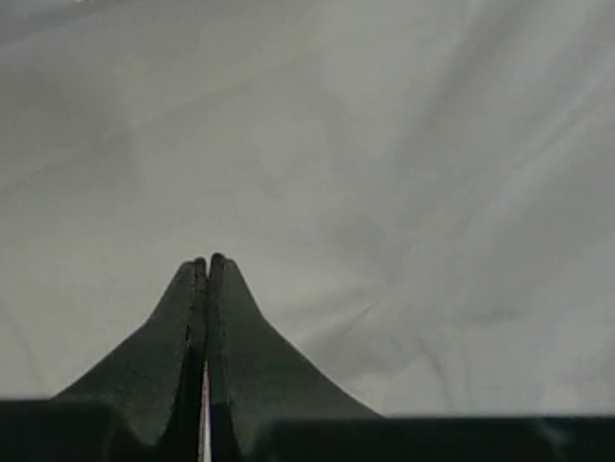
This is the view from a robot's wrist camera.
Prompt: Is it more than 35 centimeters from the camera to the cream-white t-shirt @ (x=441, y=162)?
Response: no

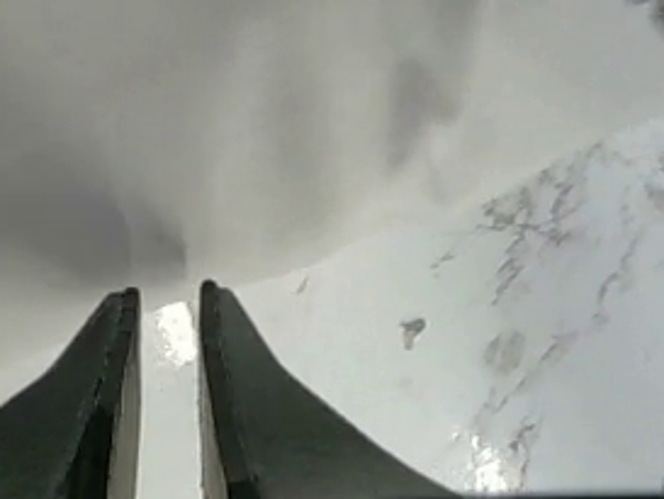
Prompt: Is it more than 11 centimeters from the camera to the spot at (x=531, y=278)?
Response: yes

